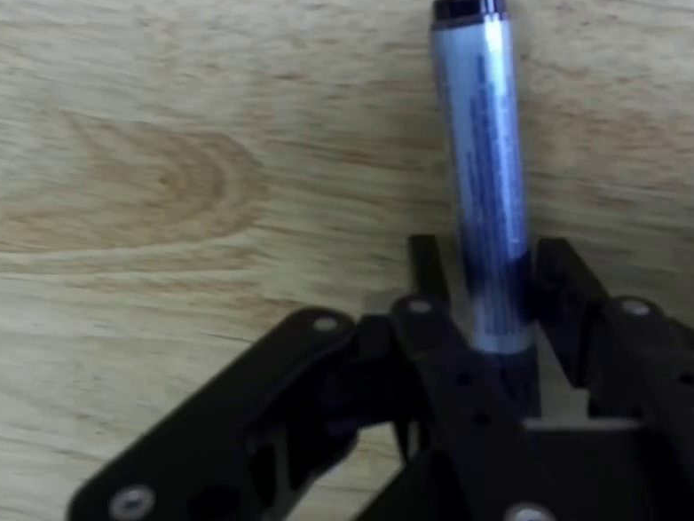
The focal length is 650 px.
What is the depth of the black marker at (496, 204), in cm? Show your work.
Actual span ≈ 1.6 cm
Edges: (458, 208), (525, 201)
Span in pixels = √((525 − 458)² + (208 − 201)²) = 67 px
Distance from the camera = focal length × actual span ÷ span in pixels = 650 × 1.6 ÷ 67 = 15.5 cm
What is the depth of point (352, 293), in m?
0.184
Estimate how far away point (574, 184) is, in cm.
17.1
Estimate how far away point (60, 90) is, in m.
0.174
